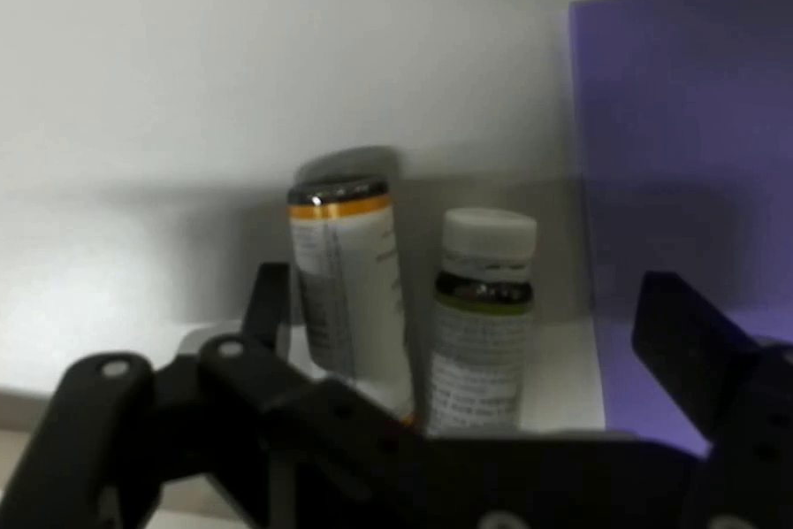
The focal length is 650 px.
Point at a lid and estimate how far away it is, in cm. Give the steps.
Position in the image: (489, 233)
Edge pixels: (443, 229), (536, 238)
Apparent size = sqrt((536 - 443)^2 + (238 - 229)^2) = 93 px
True size ≈ 2.2 cm
Distance = focal length * true size / apparent size = 650 * 2.2 / 93 = 15.4 cm
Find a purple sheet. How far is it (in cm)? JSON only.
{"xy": [741, 74], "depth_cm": 17.0}
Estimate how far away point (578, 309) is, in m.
0.177
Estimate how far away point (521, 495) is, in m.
0.077
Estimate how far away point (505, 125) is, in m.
0.166
